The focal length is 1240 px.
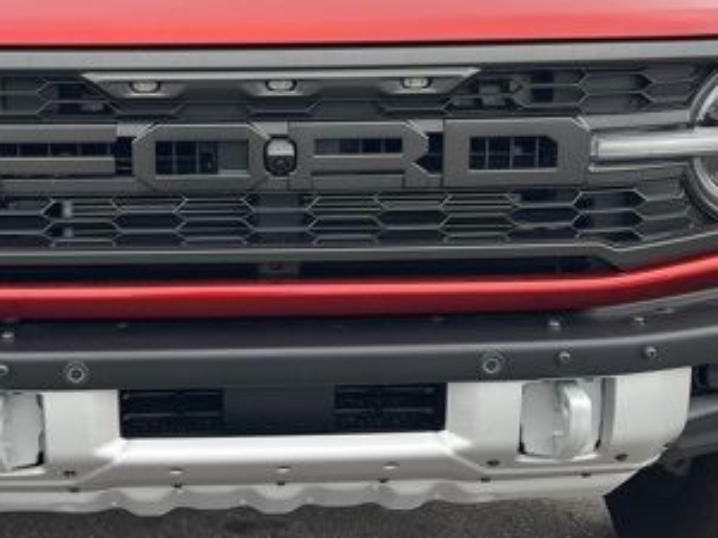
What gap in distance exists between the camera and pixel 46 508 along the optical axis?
2131mm

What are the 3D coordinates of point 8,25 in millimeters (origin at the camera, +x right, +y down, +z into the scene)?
(-539, -375, 1857)

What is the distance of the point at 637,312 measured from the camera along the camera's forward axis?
6.88 feet

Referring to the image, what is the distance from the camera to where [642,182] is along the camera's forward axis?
6.69 feet

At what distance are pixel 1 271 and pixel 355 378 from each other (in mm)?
590

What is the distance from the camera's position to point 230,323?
6.65 feet

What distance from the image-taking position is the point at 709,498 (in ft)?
8.63

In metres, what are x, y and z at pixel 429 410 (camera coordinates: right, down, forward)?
(0.11, 0.23, 2.09)

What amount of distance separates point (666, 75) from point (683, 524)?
3.64ft

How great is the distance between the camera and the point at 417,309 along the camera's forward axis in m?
2.04

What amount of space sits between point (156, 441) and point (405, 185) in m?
0.57

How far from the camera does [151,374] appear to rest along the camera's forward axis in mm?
1927

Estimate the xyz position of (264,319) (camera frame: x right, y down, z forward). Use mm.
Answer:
(-155, 81, 2034)

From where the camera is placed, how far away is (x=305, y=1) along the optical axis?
192 cm

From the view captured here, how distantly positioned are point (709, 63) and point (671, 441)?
622 millimetres

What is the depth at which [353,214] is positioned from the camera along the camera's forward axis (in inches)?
77.8

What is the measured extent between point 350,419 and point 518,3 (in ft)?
2.41

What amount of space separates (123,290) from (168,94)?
320mm
